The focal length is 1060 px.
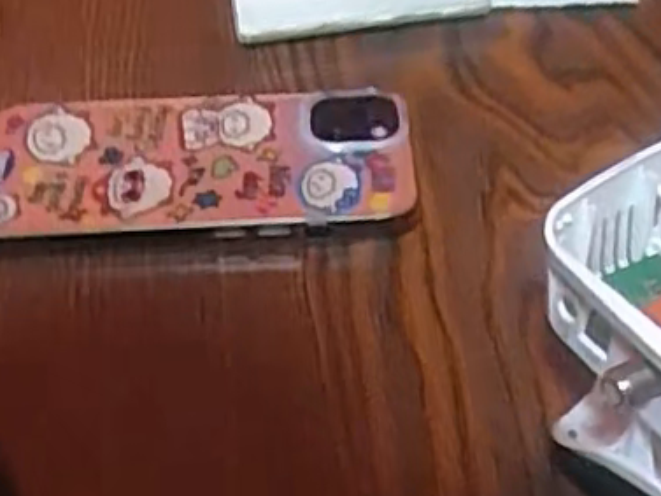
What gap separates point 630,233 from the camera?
267 mm

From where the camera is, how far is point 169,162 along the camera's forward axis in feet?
1.14

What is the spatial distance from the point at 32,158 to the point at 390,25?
0.15 meters

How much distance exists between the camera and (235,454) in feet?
1.05

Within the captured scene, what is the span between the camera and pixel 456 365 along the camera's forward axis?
28.7cm

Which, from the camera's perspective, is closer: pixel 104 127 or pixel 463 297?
pixel 463 297

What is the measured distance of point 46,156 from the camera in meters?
0.36

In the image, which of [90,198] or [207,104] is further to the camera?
[207,104]

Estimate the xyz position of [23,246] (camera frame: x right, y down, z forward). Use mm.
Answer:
(-95, -1, 331)

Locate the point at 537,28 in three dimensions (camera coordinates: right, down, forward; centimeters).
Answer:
(8.3, -8.7, 41.6)

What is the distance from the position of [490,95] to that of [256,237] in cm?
11.1

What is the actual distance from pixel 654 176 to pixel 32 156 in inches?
8.06

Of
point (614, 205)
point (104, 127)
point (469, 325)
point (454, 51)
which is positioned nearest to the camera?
point (614, 205)

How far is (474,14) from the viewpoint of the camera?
41.9 centimetres

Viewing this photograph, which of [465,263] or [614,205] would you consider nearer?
[614,205]

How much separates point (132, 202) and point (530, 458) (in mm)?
148

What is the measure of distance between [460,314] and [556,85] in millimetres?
126

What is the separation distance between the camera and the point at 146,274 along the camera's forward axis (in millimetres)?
331

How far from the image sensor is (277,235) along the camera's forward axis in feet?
1.07

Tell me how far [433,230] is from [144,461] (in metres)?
0.11

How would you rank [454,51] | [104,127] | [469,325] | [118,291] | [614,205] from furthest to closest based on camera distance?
[454,51] → [104,127] → [118,291] → [469,325] → [614,205]

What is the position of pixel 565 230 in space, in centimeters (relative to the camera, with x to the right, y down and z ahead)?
(5.5, -0.4, 24.7)

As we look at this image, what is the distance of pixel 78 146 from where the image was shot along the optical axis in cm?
36.0
